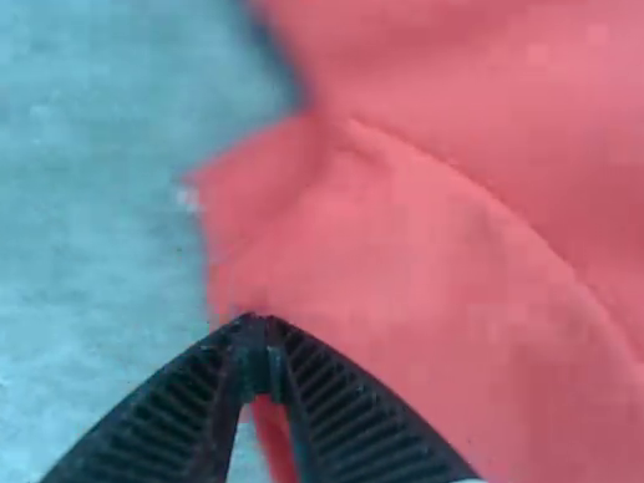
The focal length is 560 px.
- the spot at pixel (42,427) distance from lens: 14.0 centimeters
- depth to the spot at pixel (370,443): 9.0 centimeters
- the spot at pixel (330,37) depth value: 11.5 centimeters
- Euclidean the spot at pixel (370,443)–the spot at pixel (233,208): 5.9 centimeters
- true distance the spot at pixel (35,423) to the spot at pixel (226,283): 6.4 centimeters
- estimated 3D distance, the spot at pixel (330,37) to the spot at pixel (85,274): 7.5 centimeters
